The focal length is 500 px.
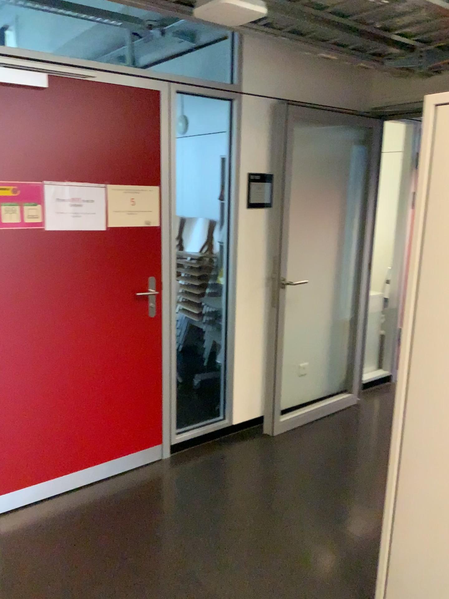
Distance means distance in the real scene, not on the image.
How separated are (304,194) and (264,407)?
1.44 metres

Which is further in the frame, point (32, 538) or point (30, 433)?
point (30, 433)

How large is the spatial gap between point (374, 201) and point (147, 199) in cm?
177

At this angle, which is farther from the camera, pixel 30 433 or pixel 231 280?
pixel 231 280

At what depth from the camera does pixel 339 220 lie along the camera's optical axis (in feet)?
11.6

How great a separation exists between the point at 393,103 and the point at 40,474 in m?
3.20

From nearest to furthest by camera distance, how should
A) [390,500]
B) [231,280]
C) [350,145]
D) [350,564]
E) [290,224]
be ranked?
[390,500] < [350,564] < [231,280] < [290,224] < [350,145]

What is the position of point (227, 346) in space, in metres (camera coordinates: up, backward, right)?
(-0.33, -3.11, 0.02)

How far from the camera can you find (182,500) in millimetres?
2607

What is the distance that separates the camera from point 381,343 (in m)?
4.22

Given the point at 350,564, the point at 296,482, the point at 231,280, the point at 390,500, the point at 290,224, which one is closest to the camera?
the point at 390,500

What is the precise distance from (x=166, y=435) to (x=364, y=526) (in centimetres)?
121

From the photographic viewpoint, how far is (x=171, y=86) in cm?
260

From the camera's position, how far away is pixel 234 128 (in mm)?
2906

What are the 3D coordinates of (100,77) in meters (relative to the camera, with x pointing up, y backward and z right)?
(1.02, -2.35, -0.58)

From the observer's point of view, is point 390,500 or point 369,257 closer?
point 390,500

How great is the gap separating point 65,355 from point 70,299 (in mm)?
290

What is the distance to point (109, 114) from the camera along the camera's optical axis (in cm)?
243

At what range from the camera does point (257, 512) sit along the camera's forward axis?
8.28ft

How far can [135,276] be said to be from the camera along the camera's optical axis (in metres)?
2.68

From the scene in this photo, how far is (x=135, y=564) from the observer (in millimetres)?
2164

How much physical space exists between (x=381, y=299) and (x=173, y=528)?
2.50 meters

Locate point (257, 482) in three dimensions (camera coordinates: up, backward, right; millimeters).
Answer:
(-1056, -2787, 188)
